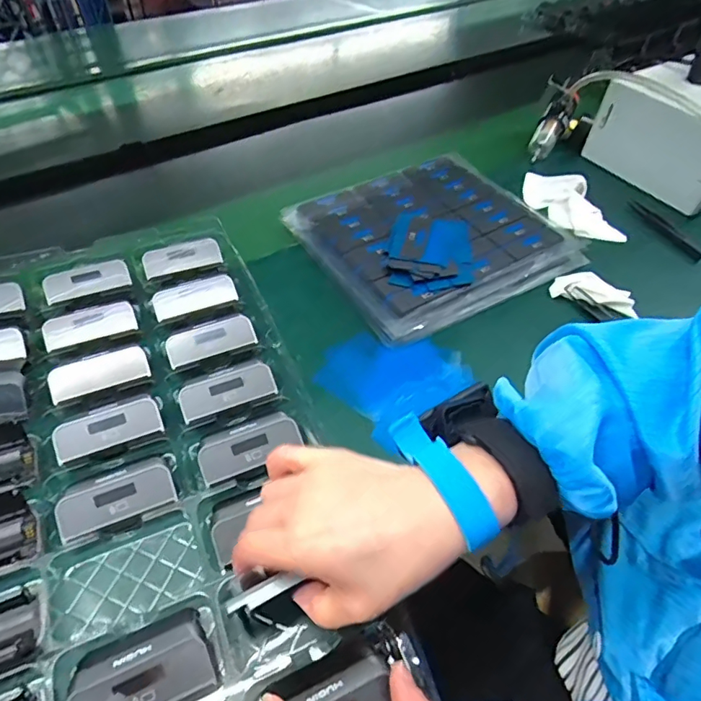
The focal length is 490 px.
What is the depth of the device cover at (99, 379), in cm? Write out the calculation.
Endpoints: (48, 388), (147, 358)
Real size ≈ 8.6 cm
Apparent size = sqrt((147 - 48)^2 + (388 - 358)^2) = 103 px
Depth = focal length * real size / apparent size = 490 * 8.6 / 103 = 40.9 cm
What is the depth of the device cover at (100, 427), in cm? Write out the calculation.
Endpoints: (53, 446), (159, 411)
Real size ≈ 8.5 cm
Apparent size = sqrt((159 - 53)^2 + (446 - 411)^2) = 112 px
Depth = focal length * real size / apparent size = 490 * 8.5 / 112 = 37.2 cm
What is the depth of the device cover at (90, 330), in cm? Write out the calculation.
Endpoints: (42, 337), (135, 314)
Real size ≈ 8.5 cm
Apparent size = sqrt((135 - 42)^2 + (337 - 314)^2) = 96 px
Depth = focal length * real size / apparent size = 490 * 8.5 / 96 = 43.4 cm
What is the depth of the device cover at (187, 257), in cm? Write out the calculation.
Endpoints: (143, 267), (220, 250)
Real size ≈ 8.0 cm
Apparent size = sqrt((220 - 143)^2 + (267 - 250)^2) = 79 px
Depth = focal length * real size / apparent size = 490 * 8.0 / 79 = 49.6 cm
